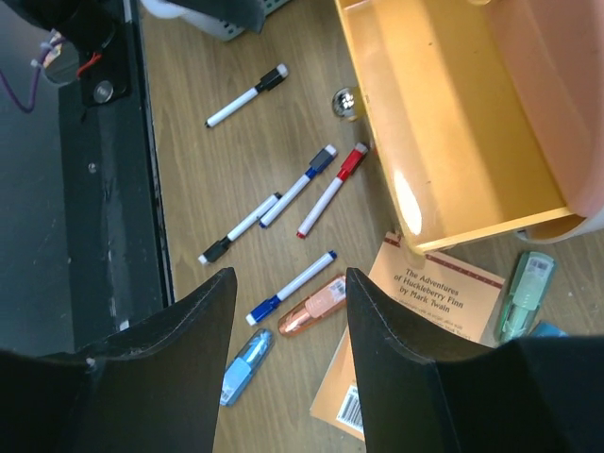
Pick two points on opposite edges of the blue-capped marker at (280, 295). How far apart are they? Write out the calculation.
Actual size ≈ 11.1 cm
Edges: (248, 321), (335, 252)
Apparent size = √((335 - 248)² + (321 - 252)²) = 111 px
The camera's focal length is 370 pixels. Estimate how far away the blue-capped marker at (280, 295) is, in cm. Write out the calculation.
Depth = focal length × actual size / apparent size = 370 × 11.1 / 111 = 37.0 cm
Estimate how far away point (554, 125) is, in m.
0.161
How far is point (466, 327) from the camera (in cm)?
31.1
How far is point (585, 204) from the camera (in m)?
0.158
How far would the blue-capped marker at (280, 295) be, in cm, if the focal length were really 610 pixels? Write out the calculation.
Depth = focal length × actual size / apparent size = 610 × 11.1 / 111 = 61.0 cm
